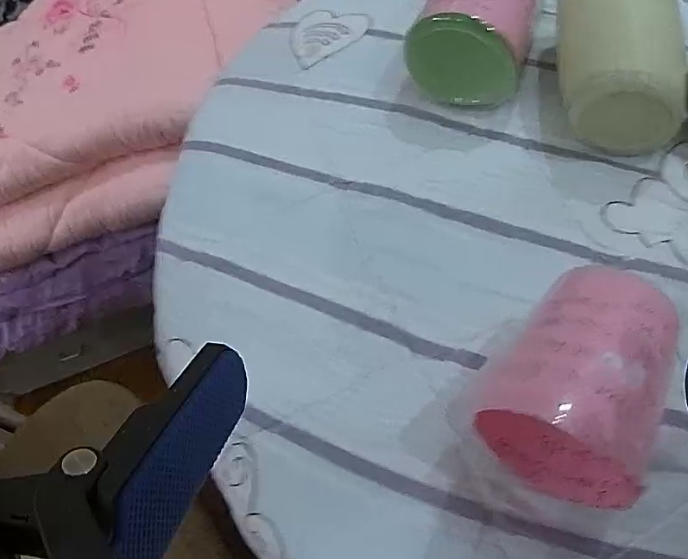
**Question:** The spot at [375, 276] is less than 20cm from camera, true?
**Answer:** No

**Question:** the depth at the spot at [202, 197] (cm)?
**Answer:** 30.2cm

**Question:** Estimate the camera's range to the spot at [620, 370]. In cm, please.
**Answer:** 14.2cm

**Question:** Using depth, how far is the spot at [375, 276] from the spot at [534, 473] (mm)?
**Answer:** 116mm

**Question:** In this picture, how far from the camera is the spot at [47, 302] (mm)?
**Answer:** 844mm

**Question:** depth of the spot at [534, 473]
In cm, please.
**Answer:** 17.2cm

